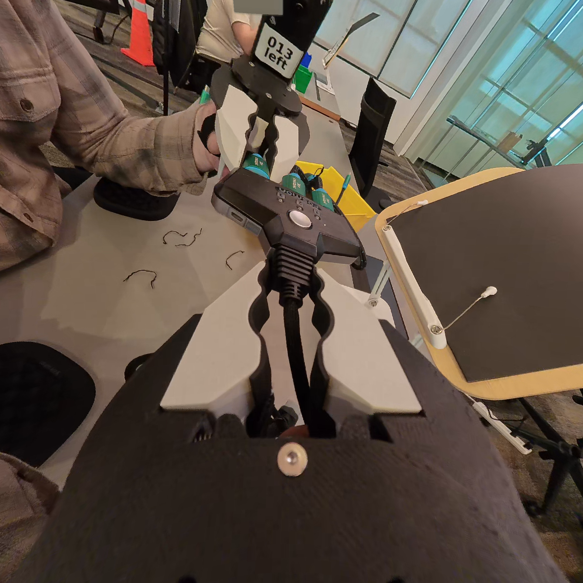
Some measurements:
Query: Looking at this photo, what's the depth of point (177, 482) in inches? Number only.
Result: 1.8
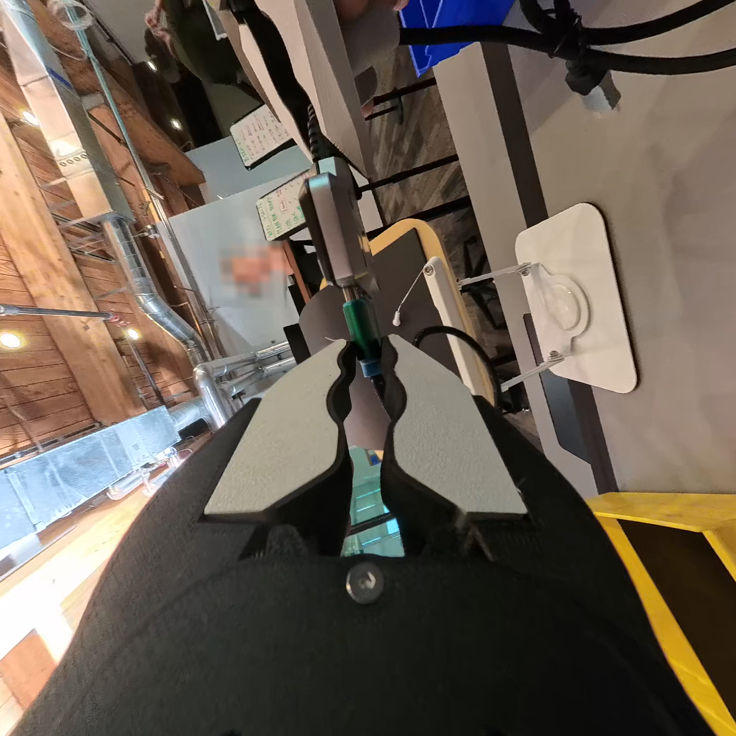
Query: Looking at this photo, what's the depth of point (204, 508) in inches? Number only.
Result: 2.5
